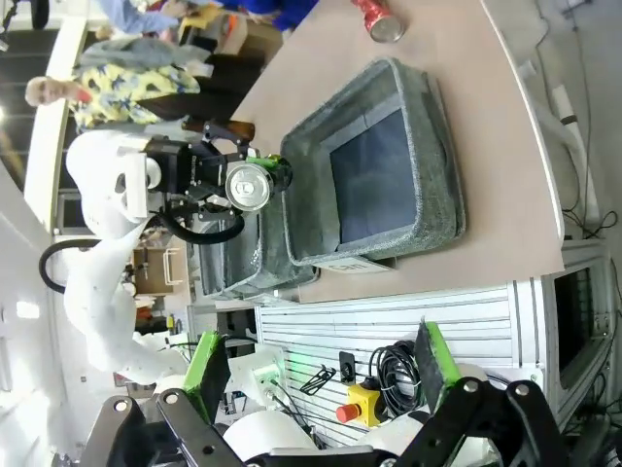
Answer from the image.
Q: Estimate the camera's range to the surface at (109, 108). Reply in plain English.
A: Maybe 1.26 metres.
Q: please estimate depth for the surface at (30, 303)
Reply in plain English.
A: It's about 3.28 metres away.
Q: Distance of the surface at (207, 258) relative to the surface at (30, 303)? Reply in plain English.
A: Around 3.82 metres.
